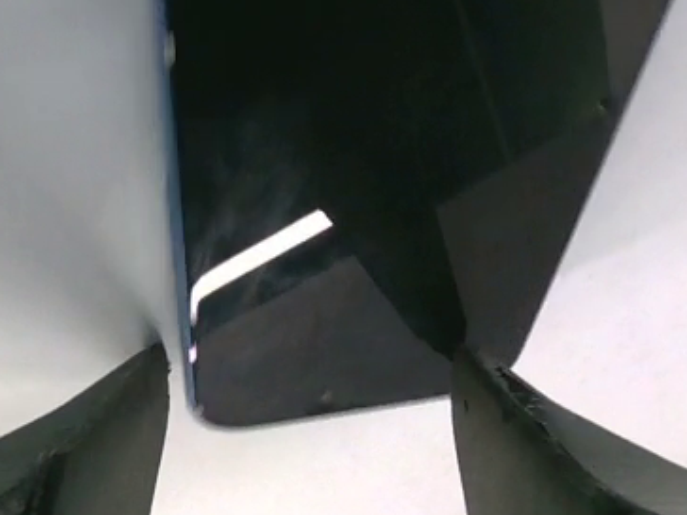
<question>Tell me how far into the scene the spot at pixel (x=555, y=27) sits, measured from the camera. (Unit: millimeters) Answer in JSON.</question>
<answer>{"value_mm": 102}</answer>
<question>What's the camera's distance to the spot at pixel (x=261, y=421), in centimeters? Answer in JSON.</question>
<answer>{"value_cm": 15.6}</answer>
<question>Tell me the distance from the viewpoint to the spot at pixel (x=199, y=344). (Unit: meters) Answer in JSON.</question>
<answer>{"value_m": 0.133}</answer>
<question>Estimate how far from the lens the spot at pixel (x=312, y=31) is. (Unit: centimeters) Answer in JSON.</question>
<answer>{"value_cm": 9.4}</answer>
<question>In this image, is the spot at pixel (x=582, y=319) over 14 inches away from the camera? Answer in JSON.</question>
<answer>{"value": false}</answer>
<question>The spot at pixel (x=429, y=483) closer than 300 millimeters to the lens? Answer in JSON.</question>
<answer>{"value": true}</answer>
